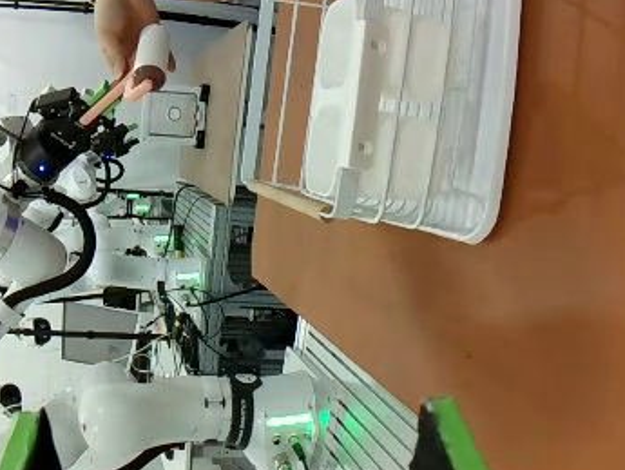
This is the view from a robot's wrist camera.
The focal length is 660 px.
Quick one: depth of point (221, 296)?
184.7 centimeters
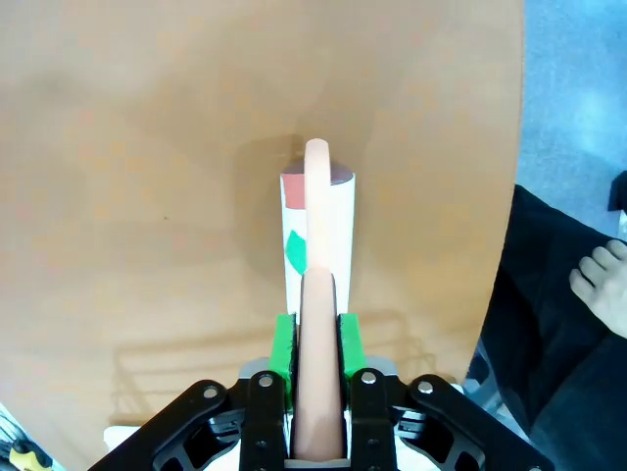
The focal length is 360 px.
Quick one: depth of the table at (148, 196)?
21.6 centimeters
